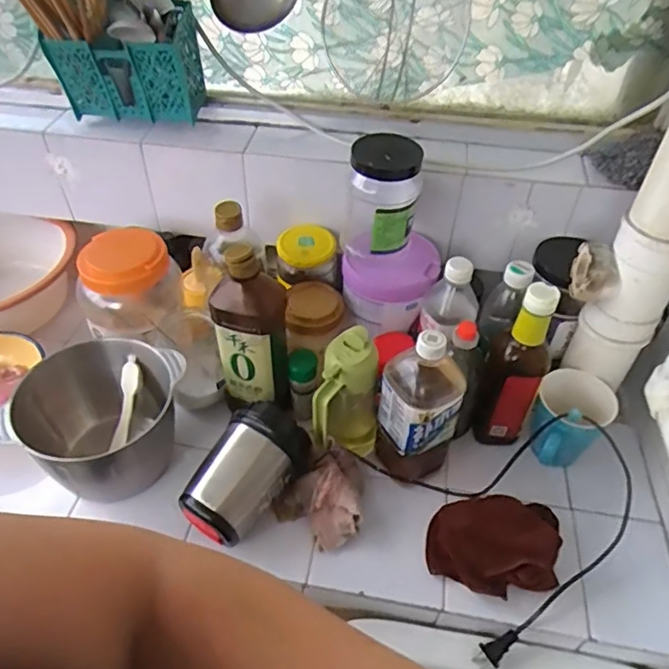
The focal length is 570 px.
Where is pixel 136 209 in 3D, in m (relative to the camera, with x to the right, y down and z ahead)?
(-0.327, -0.206, 0.920)

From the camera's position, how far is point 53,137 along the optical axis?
789mm

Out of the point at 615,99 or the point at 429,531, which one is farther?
the point at 615,99

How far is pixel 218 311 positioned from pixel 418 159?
0.961 ft

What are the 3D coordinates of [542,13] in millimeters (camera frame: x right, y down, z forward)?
(250, -386, 690)

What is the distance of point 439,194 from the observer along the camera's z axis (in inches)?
29.26

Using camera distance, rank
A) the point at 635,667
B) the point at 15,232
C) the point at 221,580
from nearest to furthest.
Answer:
1. the point at 221,580
2. the point at 635,667
3. the point at 15,232

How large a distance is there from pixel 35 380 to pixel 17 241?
38.8 centimetres

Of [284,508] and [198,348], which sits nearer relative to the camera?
[284,508]

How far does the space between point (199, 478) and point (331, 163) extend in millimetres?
496

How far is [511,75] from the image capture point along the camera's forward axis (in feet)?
2.429

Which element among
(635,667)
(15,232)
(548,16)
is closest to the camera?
(635,667)

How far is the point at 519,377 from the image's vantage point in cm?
67.8

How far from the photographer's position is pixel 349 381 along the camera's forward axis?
65.4cm

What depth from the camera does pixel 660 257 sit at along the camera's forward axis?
1.939 feet

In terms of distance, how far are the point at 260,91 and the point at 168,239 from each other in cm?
25.6

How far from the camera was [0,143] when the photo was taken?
2.667 ft

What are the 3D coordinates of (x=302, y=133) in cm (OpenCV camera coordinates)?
(-4.5, -28.5, 80.2)

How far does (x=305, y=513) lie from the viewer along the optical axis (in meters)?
0.687

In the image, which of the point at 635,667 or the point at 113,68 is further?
the point at 113,68

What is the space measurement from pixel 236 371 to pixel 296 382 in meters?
0.083

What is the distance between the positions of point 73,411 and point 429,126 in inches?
24.11

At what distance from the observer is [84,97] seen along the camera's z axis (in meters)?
0.783
